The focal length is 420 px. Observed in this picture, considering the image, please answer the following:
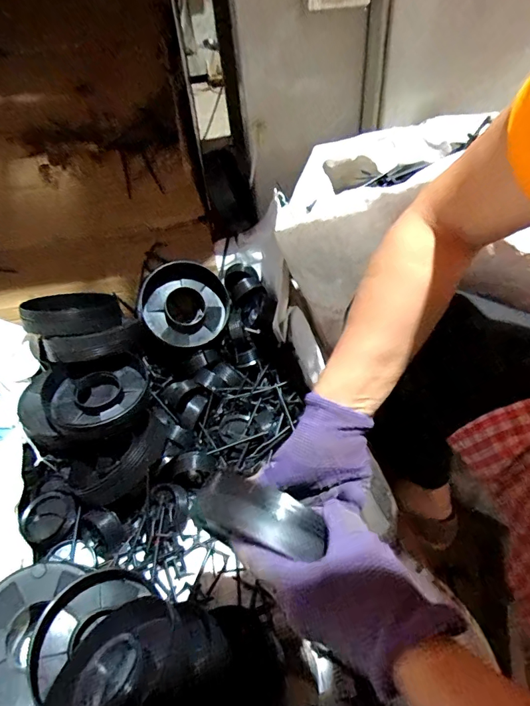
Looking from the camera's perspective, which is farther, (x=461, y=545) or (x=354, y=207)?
(x=461, y=545)

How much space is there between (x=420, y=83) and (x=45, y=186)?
724 millimetres

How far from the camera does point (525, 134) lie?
0.783ft

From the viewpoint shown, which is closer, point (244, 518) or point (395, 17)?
point (244, 518)

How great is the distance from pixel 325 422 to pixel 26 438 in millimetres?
507

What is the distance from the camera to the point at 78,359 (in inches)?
25.75

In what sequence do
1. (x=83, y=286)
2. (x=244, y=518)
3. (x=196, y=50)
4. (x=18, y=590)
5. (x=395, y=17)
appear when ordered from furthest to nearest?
1. (x=196, y=50)
2. (x=83, y=286)
3. (x=395, y=17)
4. (x=18, y=590)
5. (x=244, y=518)

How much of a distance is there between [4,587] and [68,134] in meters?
0.846

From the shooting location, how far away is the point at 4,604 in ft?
1.587

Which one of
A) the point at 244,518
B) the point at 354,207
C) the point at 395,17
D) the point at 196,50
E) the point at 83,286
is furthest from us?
the point at 196,50

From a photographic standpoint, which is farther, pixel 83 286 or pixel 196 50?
pixel 196 50

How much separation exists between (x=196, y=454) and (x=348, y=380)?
0.338 meters

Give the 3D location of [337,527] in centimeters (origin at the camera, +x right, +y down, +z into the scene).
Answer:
(5.2, 12.4, 30.1)

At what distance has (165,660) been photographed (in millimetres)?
431

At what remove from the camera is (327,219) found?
1.611ft

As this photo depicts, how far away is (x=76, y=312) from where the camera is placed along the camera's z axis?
65.9 cm

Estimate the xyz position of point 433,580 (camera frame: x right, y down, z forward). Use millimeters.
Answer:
(168, 227, 423)

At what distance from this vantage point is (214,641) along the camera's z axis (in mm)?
461

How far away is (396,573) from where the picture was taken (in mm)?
264

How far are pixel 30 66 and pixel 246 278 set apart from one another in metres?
0.728

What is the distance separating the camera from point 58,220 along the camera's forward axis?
84.1cm

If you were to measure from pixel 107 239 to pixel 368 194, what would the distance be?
1.899ft

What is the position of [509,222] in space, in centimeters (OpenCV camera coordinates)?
(16.7, -8.9, 28.8)
